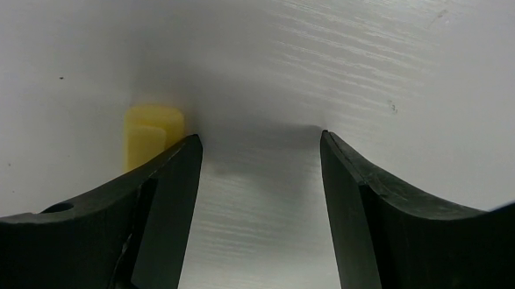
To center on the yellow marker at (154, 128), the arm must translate left.
